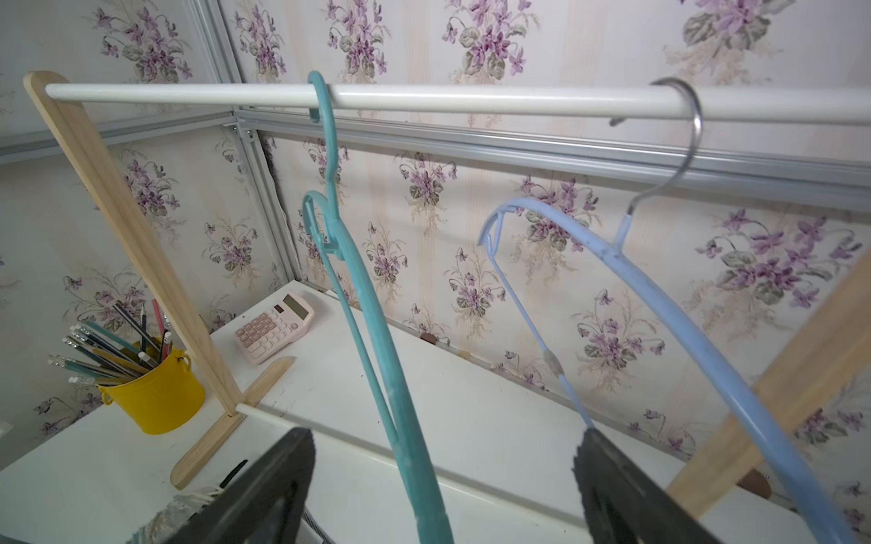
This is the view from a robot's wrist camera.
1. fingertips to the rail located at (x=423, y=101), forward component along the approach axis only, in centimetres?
In the gripper's forward direction, the gap from the tips to the rail located at (x=423, y=101) measures 12.9 cm.
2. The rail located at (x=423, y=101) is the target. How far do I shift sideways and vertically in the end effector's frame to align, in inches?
The alignment correction needed for the rail located at (x=423, y=101) in the tool frame is 0.4 in left and 3.6 in up.
